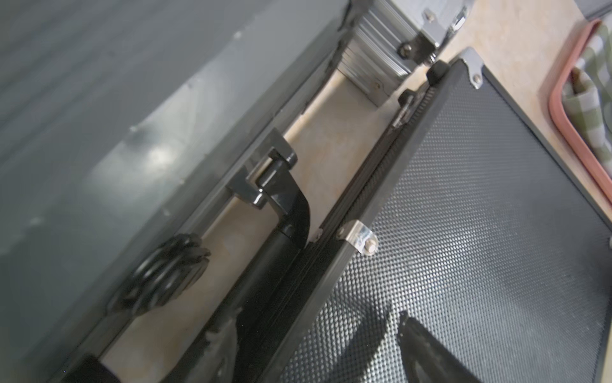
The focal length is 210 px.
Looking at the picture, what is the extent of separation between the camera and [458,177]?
126 millimetres

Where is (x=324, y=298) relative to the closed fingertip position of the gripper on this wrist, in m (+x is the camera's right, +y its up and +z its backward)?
(0.005, 0.011, 0.004)

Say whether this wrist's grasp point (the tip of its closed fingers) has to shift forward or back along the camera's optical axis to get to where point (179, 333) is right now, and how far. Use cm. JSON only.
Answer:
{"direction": "forward", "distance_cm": 2.4}

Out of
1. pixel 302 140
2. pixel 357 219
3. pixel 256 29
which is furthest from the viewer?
pixel 302 140

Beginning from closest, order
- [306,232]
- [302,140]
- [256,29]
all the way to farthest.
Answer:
1. [256,29]
2. [306,232]
3. [302,140]

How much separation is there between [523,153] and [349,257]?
0.494 feet

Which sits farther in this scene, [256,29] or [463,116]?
[463,116]

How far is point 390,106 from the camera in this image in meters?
0.186

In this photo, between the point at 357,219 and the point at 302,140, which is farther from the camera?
the point at 302,140

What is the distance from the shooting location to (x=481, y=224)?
0.416 ft

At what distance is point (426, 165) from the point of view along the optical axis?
119 mm

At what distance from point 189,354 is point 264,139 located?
0.079 m

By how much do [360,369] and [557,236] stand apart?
0.166 m

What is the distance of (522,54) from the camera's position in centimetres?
25.9

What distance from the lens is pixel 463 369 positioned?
0.062m

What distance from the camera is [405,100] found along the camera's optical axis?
0.161m

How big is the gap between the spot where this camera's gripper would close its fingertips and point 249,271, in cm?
4.4

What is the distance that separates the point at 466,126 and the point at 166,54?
0.155 metres

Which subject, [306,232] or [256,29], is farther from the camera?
[306,232]

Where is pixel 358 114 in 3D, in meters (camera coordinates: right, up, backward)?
(0.038, 0.065, -0.175)

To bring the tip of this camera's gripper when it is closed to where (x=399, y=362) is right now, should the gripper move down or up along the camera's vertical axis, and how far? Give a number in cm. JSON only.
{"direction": "down", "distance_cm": 1.9}

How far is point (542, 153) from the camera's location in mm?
156

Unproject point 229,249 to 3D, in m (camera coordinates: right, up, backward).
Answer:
(-0.051, -0.029, -0.133)

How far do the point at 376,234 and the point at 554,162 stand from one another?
166 millimetres

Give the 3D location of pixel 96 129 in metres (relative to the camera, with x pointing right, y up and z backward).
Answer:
(-0.044, 0.014, -0.044)

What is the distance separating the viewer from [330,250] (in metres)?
0.103
